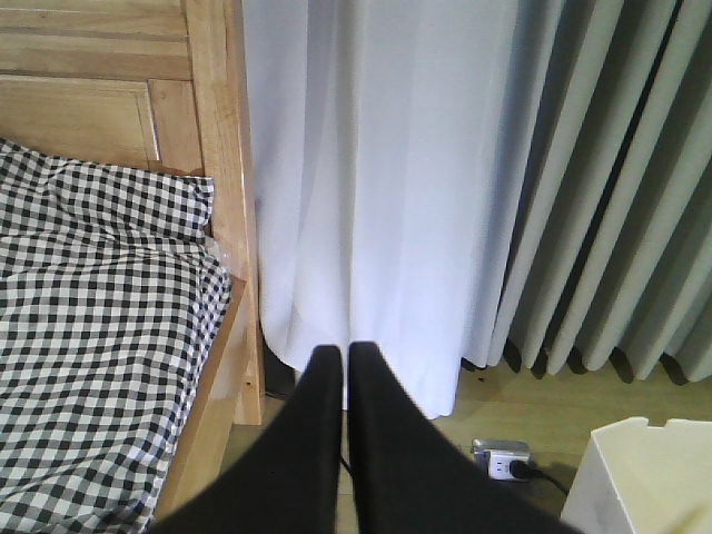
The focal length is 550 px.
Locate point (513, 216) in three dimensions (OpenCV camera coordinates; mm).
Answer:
(334, -52, 1081)

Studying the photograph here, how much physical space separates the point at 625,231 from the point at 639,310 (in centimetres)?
25.6

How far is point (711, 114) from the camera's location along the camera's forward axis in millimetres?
970

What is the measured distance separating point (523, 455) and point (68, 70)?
1.079 meters

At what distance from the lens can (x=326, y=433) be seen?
8.3 cm

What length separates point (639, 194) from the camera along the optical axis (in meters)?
1.125

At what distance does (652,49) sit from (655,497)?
68.2 centimetres

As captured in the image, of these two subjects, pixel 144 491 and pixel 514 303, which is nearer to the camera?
pixel 144 491

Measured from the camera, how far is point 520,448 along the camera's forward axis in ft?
3.800

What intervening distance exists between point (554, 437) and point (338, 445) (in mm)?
1288

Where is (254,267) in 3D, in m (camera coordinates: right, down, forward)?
(-0.158, 0.044, 0.987)

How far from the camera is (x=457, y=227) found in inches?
38.55

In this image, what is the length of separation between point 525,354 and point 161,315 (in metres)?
0.928

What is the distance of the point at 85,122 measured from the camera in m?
0.831

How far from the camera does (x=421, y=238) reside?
995 mm

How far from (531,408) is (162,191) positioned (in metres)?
0.954

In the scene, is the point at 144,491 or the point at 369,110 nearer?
the point at 144,491

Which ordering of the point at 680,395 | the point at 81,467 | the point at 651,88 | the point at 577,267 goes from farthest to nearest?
the point at 680,395
the point at 577,267
the point at 651,88
the point at 81,467

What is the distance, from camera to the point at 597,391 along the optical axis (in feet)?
4.374

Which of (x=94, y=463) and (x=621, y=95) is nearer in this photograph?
(x=94, y=463)

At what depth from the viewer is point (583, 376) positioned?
1370mm

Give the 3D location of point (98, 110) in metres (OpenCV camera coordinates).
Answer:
(-0.360, -0.195, 0.819)

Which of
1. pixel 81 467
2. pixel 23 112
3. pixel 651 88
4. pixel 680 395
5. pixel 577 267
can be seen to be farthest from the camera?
pixel 680 395
